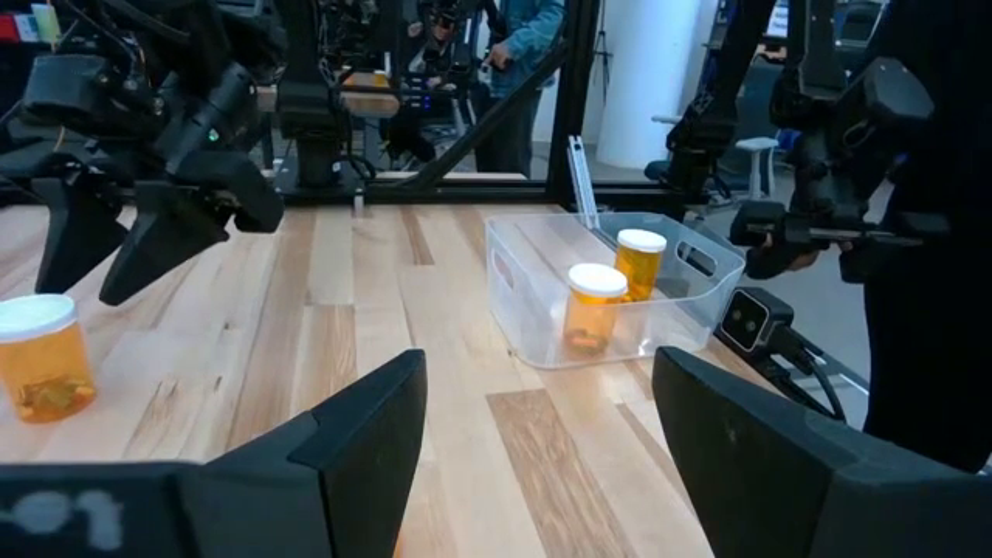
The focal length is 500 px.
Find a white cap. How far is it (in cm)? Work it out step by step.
Pixel: (597, 279)
Endpoints: (569, 280), (625, 280)
Apparent size = 625 − 569 = 56 px
True size ≈ 4.5 cm
Depth = focal length × true size / apparent size = 500 × 4.5 / 56 = 40.2 cm
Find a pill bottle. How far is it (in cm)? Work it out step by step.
Pixel: (47, 377)
Endpoints: (27, 297), (56, 419)
Apparent size = √((56 − 27)² + (419 − 297)²) = 125 px
True size ≈ 7.7 cm
Depth = focal length × true size / apparent size = 500 × 7.7 / 125 = 30.8 cm
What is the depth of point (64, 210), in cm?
32.3
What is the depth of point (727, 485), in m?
0.077
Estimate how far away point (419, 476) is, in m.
0.294
